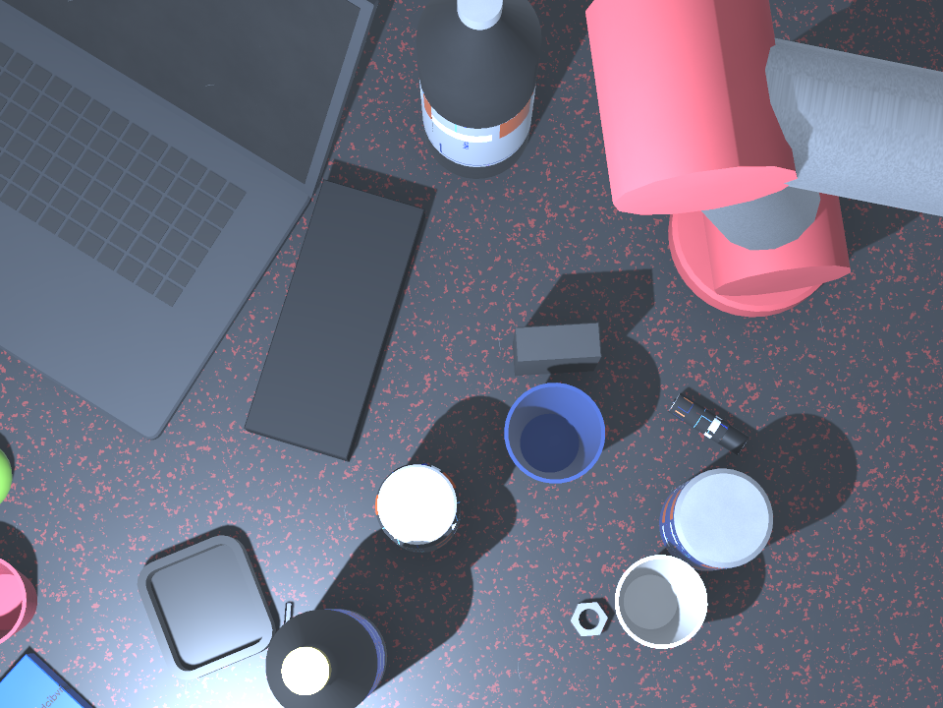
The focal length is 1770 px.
Prompt: Estimate how far from the lens the battery at x=708, y=424 is. Report lengths in feet. Return JSON.
Response: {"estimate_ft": 4.7}

Prompt: How far from the camera would you say the box at x=335, y=321 is, in feet? Return JSON.
Response: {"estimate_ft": 4.6}

Prompt: What distance separates the bottle at x=325, y=660 from the camera, in feet? Return JSON.
Response: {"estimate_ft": 3.6}

Prompt: Is the spot at x=728, y=432 in excess of 2 feet from the lens? Return JSON.
Response: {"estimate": true}

Prompt: What depth does the camera see the spot at x=569, y=579 at, in feet? Return JSON.
Response: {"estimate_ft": 4.7}

